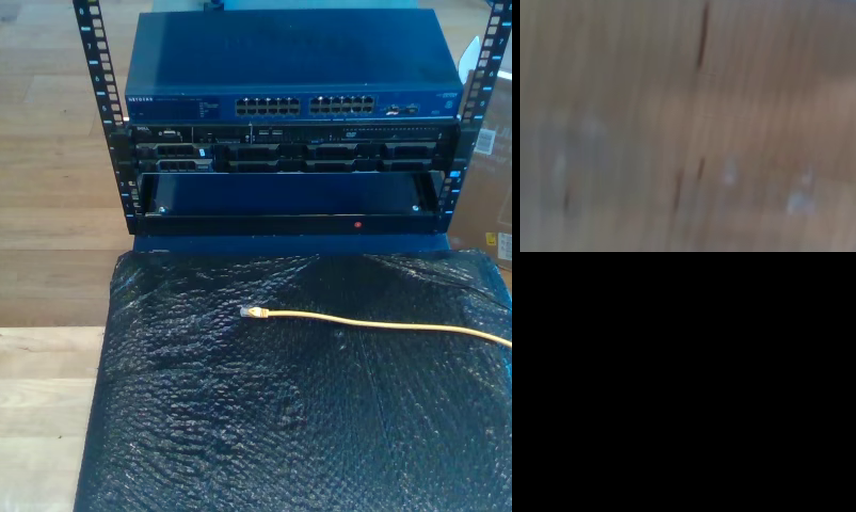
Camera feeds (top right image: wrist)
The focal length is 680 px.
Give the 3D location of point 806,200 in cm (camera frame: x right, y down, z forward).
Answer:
(3.0, 1.9, 17.1)

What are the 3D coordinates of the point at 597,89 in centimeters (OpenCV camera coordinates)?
(-2.2, -0.9, 17.2)

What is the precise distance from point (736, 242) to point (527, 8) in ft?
0.254

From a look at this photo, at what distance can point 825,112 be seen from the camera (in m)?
0.167

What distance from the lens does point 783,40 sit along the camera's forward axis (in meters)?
0.165

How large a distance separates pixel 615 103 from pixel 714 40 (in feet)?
0.095

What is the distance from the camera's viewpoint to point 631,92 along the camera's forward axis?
17.1 centimetres

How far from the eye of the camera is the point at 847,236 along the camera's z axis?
171 millimetres

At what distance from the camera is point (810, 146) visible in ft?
0.553

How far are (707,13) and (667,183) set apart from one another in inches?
1.72

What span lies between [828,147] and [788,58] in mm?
24

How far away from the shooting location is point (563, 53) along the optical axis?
0.172m

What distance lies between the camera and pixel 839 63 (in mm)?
165

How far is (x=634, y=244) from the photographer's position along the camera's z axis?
0.582ft

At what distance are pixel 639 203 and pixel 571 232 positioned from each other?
19 mm

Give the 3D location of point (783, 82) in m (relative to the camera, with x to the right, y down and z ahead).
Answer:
(0.024, -0.011, 0.167)

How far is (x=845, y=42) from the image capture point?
164 millimetres
